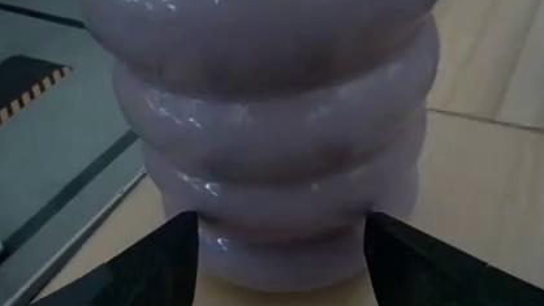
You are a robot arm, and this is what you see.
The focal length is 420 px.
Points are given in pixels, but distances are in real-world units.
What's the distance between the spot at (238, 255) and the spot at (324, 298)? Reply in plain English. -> 3.3 cm
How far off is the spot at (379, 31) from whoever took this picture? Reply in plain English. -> About 8.1 cm.
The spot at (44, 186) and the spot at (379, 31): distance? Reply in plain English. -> About 157.8 cm apart.
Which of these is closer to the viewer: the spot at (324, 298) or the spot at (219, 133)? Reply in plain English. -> The nearer one is the spot at (219, 133).
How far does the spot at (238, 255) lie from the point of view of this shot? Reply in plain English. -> It's 11.8 cm away.
